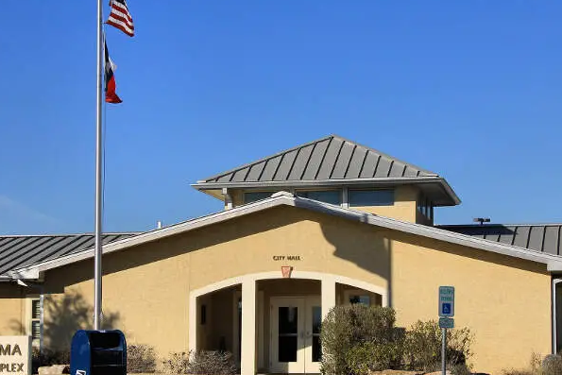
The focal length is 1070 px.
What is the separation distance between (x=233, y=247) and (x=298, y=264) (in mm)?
1841

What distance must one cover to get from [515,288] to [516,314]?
0.64m

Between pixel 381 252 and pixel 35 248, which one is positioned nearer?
pixel 381 252

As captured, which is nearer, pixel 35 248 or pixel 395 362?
pixel 395 362

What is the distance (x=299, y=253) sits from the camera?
92.5 ft

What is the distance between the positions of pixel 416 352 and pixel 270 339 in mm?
5418

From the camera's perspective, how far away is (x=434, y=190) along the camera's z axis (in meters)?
32.5

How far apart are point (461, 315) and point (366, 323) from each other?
2.84 m

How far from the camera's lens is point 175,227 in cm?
2851

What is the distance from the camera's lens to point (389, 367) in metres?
25.9

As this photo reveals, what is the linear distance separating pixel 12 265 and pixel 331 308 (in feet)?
34.6

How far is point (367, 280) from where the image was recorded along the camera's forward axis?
2773cm

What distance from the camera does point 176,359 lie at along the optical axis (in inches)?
1108

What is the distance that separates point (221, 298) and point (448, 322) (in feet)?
41.6

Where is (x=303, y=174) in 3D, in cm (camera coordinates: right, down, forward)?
(68, -40, 3235)

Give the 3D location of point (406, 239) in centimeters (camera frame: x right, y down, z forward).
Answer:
(324, 134, 2768)

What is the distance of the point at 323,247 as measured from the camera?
28.1 metres

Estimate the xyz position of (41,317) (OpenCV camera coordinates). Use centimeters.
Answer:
(-663, 360, 2952)

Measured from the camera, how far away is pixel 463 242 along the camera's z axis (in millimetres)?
26974

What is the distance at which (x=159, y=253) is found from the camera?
29028 millimetres
